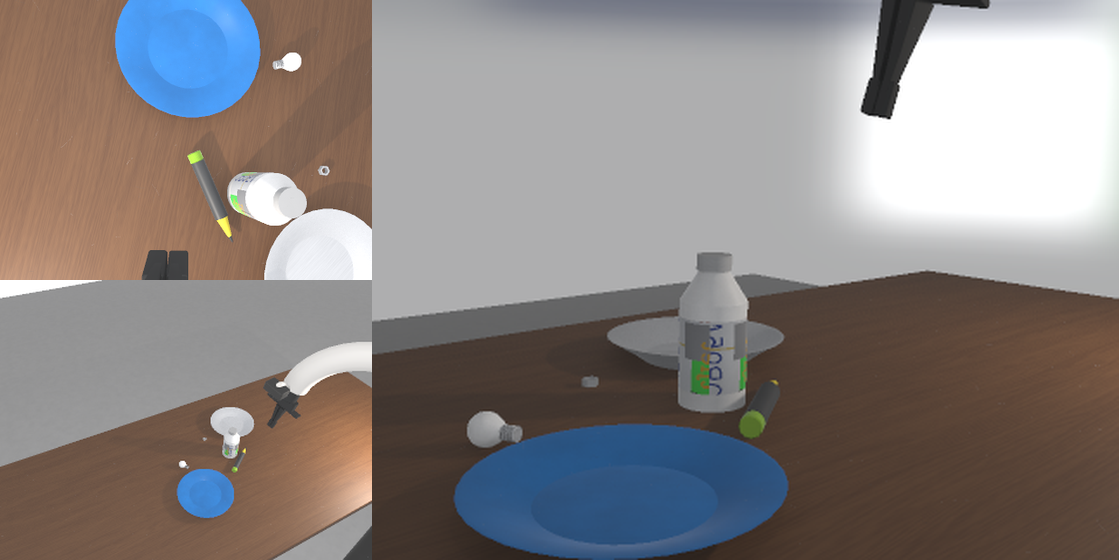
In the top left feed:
Distance from camera to the bulb at (288, 62): does it exceed 34cm?
[A] Yes
[B] No
Answer: A
Say how far the bottle at (266, 197) is from the bulb at (288, 62).
[A] 36cm
[B] 109cm
[C] 21cm
[D] 63cm
Answer: C
In this picture, how far from the camera is the marker at (210, 191)?
[A] 40cm
[B] 26cm
Answer: A
hey which is further back, the spot at (67, 3) or the bottle at (266, 197)
[A] the bottle at (266, 197)
[B] the spot at (67, 3)
Answer: B
Give an estimate of the distance between the marker at (210, 191) and the spot at (290, 108).
[A] 29cm
[B] 17cm
[C] 10cm
Answer: B
